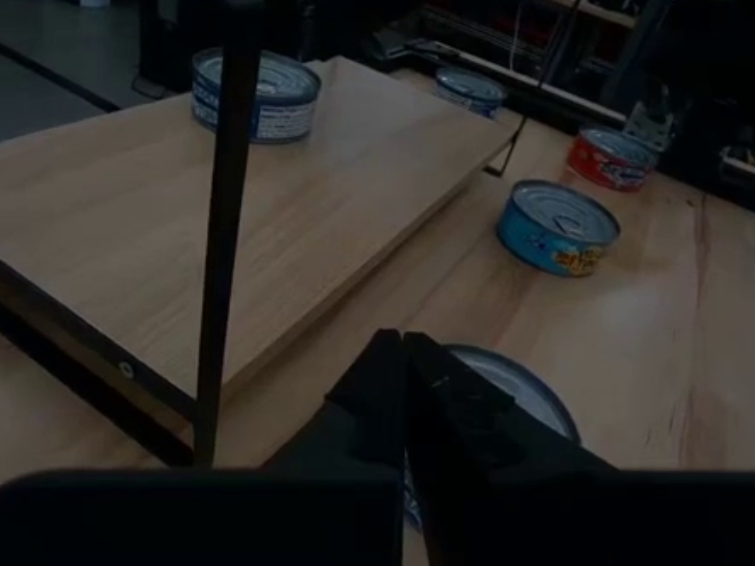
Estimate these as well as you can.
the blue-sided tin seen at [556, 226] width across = 7.5 cm
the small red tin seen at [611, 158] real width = 7.7 cm
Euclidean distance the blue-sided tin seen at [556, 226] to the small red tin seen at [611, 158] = 20.0 cm
